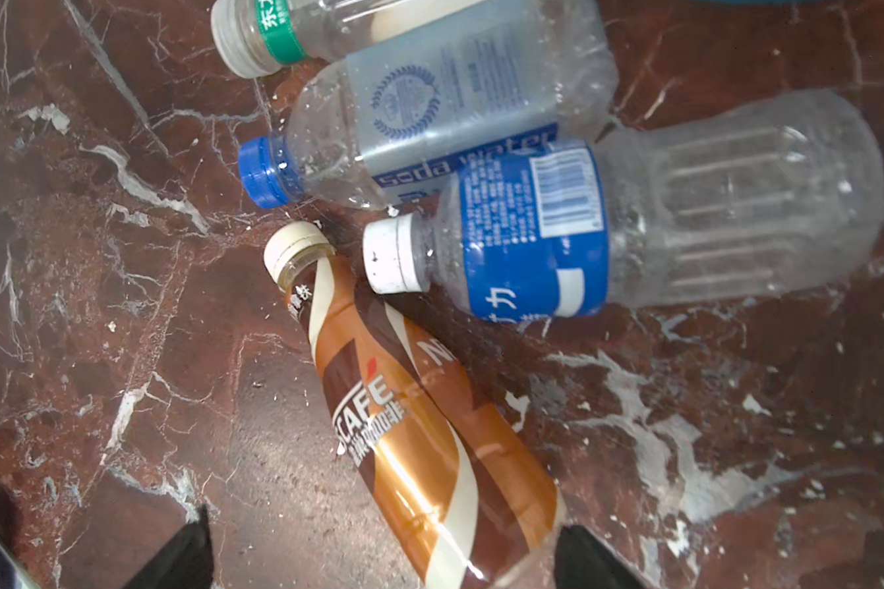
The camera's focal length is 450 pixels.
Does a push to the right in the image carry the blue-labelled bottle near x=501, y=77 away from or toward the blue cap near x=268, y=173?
away from
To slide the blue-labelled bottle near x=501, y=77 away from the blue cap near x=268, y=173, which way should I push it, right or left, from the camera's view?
right
